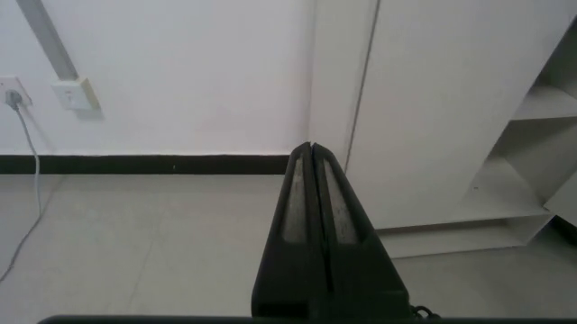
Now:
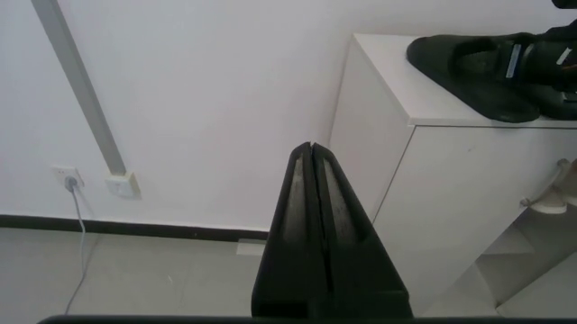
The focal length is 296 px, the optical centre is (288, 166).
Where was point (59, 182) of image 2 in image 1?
[1, 100]
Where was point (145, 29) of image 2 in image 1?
out of view
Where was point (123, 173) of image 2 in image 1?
[75, 77]
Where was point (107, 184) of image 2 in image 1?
[56, 93]
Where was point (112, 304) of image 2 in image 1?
[72, 246]
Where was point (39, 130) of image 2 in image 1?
out of view
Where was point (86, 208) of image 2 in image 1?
[40, 138]
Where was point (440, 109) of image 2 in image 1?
out of view
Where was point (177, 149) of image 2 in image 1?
[135, 33]
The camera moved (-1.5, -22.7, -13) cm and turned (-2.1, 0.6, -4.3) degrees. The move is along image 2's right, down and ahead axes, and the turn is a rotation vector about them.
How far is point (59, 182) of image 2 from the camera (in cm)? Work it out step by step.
In image 1: (1, 100)
Lens distortion: small
Without the rotation = (1, 100) rotated by (2.1, -0.6, 4.3) degrees = (-2, 66)
Parallax in y = 66 - 182 = -116 px
Pixels from centre = 66 - 166 = -100 px
Depth = (focal length * move down - pixels from centre * move ahead) / parallax = (296 * (-22.7) - (-100) * (-13)) / (-116) = (-6719.2 - 1300) / (-116) = -8019.2 / (-116) = 69.1 cm
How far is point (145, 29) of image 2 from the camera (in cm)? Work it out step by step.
In image 1: out of view, so can't triangulate
Estimated depth ~ 46.3 cm
